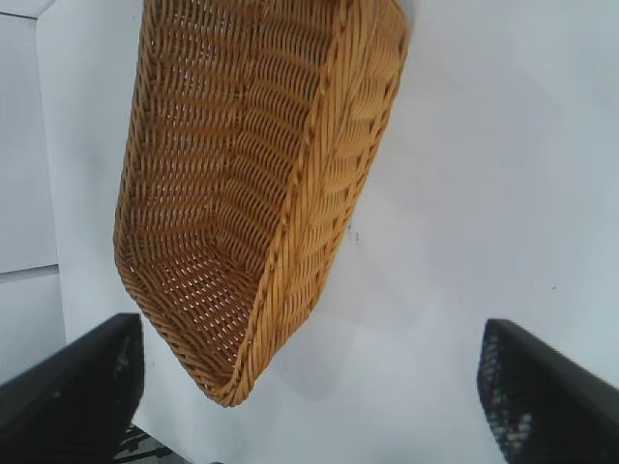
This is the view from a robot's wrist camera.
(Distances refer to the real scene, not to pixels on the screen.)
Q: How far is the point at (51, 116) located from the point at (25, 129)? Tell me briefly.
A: It's about 4.5 centimeters.
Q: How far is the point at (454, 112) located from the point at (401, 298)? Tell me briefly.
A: It's about 11.3 centimeters.
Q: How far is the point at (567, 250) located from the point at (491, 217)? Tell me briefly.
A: It's about 3.9 centimeters.
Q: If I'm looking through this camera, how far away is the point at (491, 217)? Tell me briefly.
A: The depth is 26.1 centimeters.
